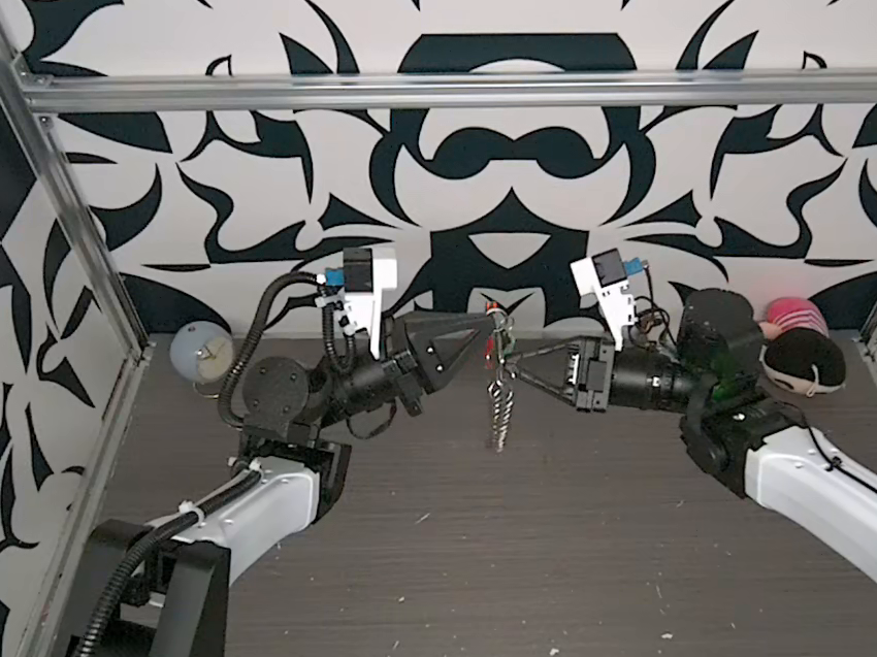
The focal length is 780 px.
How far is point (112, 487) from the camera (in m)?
1.092
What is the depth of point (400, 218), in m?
1.128
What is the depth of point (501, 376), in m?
0.716
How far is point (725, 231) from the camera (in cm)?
115.4
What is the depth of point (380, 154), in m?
1.047
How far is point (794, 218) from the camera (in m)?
1.137
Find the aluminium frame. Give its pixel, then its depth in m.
(53, 91), 0.951 m
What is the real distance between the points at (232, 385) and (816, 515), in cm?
45.1
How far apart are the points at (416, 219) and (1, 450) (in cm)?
61.7
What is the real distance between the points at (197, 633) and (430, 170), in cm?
75.8
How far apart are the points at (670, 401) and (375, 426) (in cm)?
28.6
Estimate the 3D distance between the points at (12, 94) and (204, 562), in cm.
76.0
